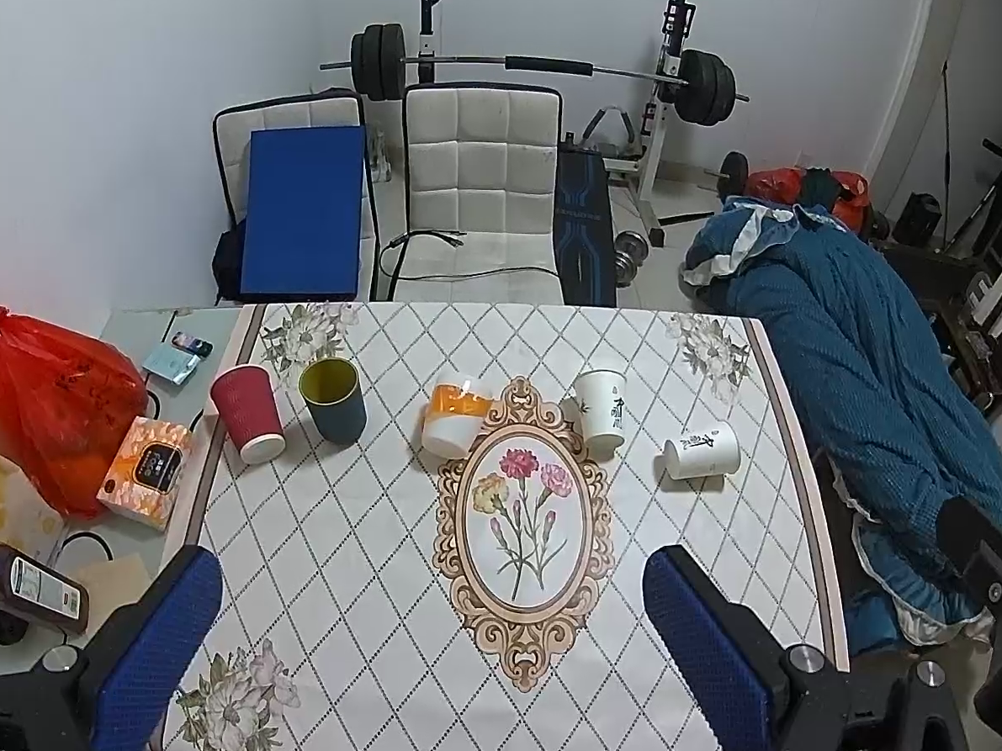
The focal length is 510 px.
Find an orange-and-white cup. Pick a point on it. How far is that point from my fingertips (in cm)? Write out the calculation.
Where the fingertips would meet: at (429, 526), depth ~ 13.1 cm
Orange-and-white cup: at (460, 400), depth ~ 63.1 cm
Ahead = object depth - fingertip depth = 63.1 - 13.1 = 50.0 cm
Right of the fingertips ~ 3.8 cm
Down from the fingertips ~ -2.5 cm
Total distance = sqrt(ahead**2 + right**2 + down**2) = sqrt(50.0**2 + 3.8**2 + (-2.5)**2) = 50.2 cm
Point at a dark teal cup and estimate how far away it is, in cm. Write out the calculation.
Pixel: (330, 385)
Opposite edges: (324, 359), (342, 445)
Size in the image = sqrt((342 - 324)**2 + (445 - 359)**2) = 88 px
True size ~ 11.6 cm
Distance from the camera = focal length * true size / size in the image = 510 * 11.6 / 88 = 67.2 cm
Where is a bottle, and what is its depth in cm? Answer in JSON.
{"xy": [35, 602], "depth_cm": 42.9}
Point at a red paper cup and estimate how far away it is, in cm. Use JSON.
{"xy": [241, 393], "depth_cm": 64.0}
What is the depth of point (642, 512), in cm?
60.8
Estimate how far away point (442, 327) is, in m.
0.797
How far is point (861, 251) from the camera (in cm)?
138.9
